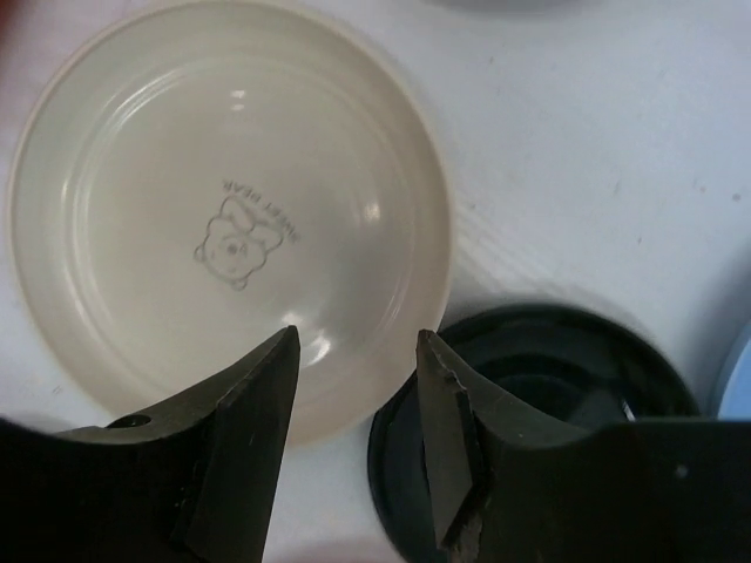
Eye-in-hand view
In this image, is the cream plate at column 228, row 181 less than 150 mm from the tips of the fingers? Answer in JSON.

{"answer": true}

